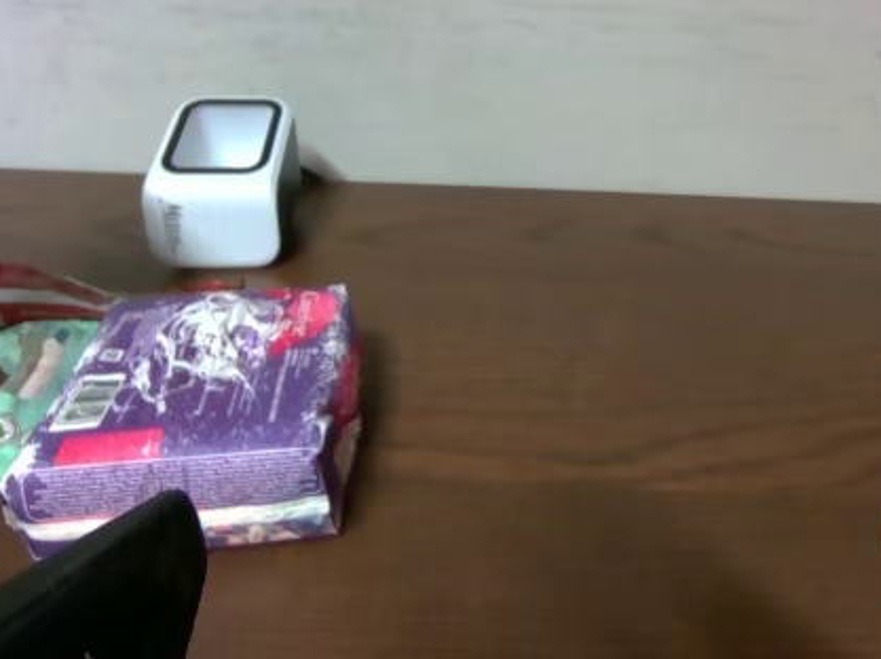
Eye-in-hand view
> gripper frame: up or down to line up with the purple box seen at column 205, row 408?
Down.
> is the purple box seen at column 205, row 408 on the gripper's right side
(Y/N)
N.
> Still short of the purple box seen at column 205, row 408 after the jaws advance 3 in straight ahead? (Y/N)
Y.
